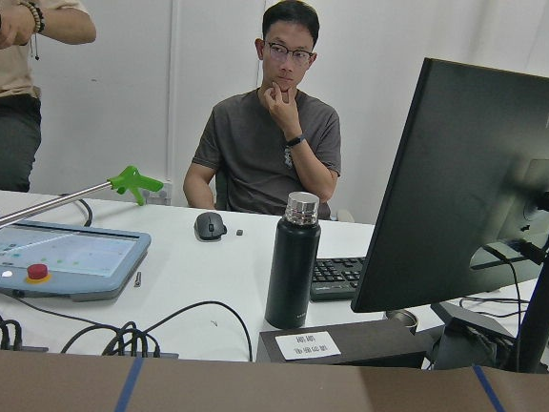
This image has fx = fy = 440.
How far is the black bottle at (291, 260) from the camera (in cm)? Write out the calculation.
Actual size ≈ 6.5 cm
Edges: (273, 257), (313, 264)
Apparent size = sqrt((313 - 273)^2 + (264 - 257)^2) = 41 px
Depth = focal length * actual size / apparent size = 440 * 6.5 / 41 = 69.8 cm
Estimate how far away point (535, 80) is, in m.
0.512
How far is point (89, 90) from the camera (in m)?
2.127
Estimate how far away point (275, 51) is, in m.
1.352
